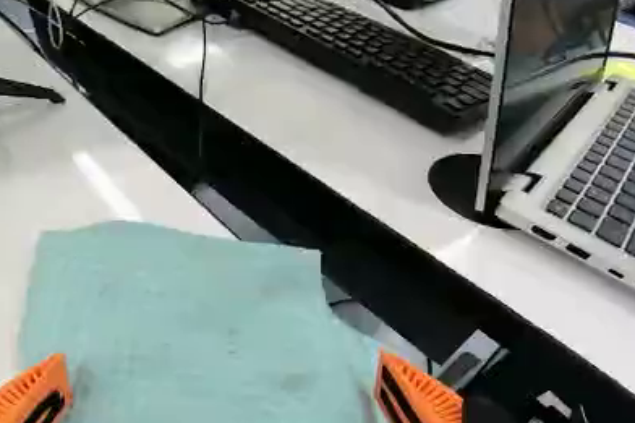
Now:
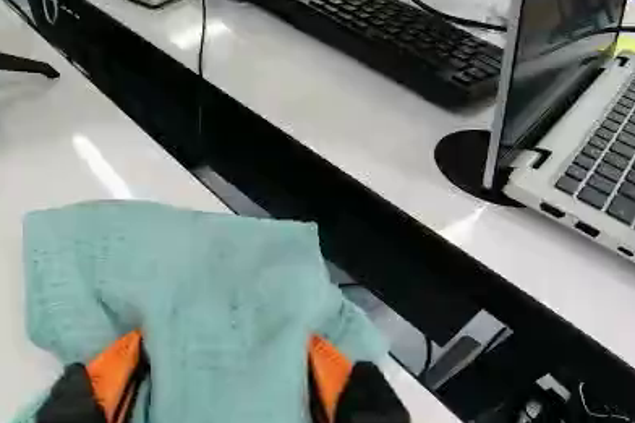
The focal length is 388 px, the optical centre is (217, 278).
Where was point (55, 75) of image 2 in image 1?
[61, 100]
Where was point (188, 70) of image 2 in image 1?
[190, 95]
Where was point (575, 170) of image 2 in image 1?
[565, 194]
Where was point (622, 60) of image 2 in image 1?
[611, 84]
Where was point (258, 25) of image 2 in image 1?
[257, 52]
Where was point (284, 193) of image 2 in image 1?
[280, 212]
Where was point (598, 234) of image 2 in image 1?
[589, 256]
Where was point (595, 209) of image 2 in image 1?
[585, 232]
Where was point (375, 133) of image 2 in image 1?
[370, 157]
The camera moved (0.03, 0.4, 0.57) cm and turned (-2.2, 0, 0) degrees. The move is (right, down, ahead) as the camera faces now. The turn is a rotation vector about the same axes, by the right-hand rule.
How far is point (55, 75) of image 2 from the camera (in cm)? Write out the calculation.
In image 1: (61, 100)
Lens distortion: small
Without the rotation = (61, 100) rotated by (2.2, 0, 0) degrees = (58, 82)
Shift in y = 82 - 75 = 7 px, too small to triangulate
Estimated depth: about 38.2 cm
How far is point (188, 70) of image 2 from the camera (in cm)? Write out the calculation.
In image 1: (190, 95)
Lens distortion: small
Without the rotation = (190, 95) rotated by (2.2, 0, 0) degrees = (189, 76)
Shift in y = 76 - 70 = 6 px, too small to triangulate
Estimated depth: about 38.3 cm
